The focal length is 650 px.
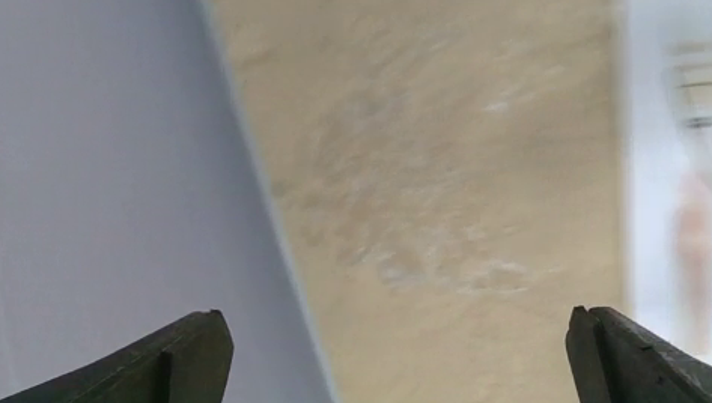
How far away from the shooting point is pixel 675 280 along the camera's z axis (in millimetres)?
225

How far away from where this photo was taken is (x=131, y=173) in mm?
317

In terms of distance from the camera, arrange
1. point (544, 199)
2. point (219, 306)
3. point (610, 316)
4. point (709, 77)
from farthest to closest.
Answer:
1. point (219, 306)
2. point (544, 199)
3. point (709, 77)
4. point (610, 316)

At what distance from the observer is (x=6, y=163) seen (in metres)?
0.28

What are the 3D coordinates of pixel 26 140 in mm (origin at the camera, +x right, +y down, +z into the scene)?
(-134, -25, 284)

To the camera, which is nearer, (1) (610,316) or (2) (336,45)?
(1) (610,316)

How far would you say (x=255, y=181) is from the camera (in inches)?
13.24

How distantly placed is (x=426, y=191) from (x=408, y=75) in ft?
0.16

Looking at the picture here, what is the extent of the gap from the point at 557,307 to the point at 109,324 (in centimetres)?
19.2

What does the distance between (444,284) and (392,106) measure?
0.268 feet

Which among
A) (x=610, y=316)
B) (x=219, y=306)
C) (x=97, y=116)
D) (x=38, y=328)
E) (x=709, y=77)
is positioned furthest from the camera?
(x=219, y=306)

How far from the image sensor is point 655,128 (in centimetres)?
21.8

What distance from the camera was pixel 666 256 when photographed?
0.738ft

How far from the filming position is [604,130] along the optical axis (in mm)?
229

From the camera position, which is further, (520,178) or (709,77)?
(520,178)

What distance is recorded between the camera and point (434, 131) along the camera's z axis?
271 millimetres

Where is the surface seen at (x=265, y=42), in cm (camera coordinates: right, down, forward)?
(-4.1, -7.4, 31.1)

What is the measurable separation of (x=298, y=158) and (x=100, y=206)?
9.0cm

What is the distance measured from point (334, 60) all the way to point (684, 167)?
0.504 ft

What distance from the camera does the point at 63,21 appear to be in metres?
0.31

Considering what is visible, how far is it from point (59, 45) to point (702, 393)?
0.974 feet

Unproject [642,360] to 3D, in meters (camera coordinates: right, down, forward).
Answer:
(0.050, 0.028, 0.107)

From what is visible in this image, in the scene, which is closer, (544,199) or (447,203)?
(544,199)
